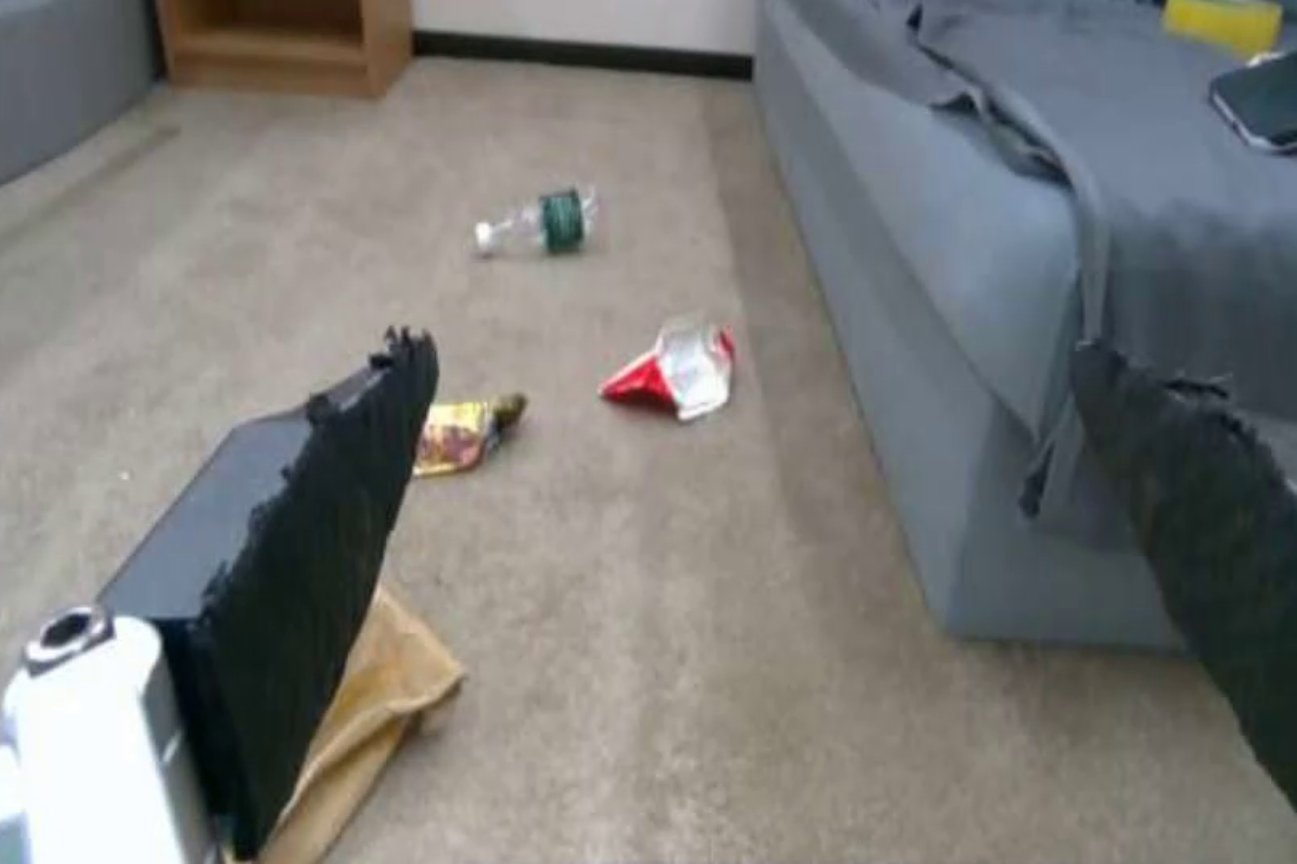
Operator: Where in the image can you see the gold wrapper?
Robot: column 462, row 433
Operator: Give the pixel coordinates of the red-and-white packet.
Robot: column 674, row 371
